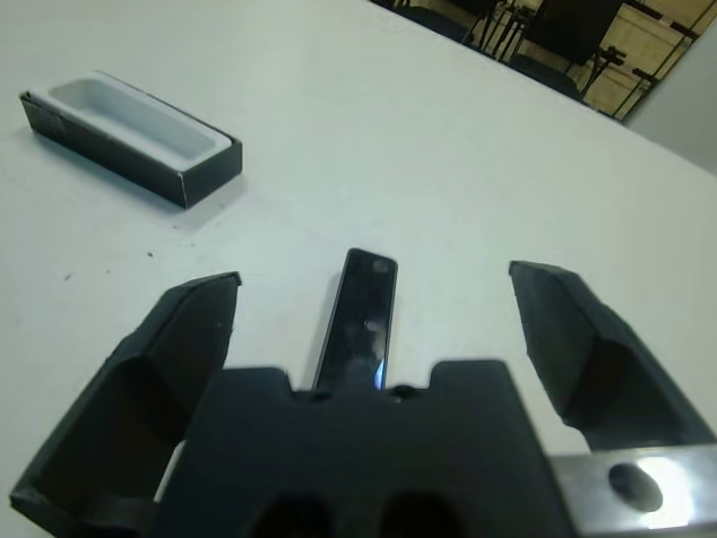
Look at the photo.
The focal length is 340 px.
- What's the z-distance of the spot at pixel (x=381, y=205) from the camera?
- Depth: 23.2 centimeters.
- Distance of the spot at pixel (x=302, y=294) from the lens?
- 16.8 centimeters from the camera.
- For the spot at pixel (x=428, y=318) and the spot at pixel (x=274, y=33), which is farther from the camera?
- The spot at pixel (x=274, y=33), I'd say.
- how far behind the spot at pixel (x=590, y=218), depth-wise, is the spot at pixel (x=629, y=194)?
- Just about 5.6 centimeters.
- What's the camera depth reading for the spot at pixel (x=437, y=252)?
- About 21.5 centimeters.
